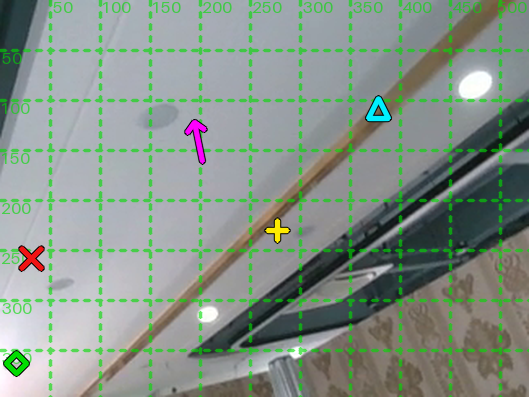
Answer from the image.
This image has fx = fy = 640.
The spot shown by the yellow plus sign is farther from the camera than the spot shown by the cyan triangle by 0.86 meters.
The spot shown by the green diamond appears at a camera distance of 4.14 meters.
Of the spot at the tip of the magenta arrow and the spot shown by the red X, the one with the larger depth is the spot shown by the red X.
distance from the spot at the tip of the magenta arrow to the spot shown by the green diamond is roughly 2.69 meters
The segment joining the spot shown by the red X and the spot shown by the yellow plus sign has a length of 1.37 meters.
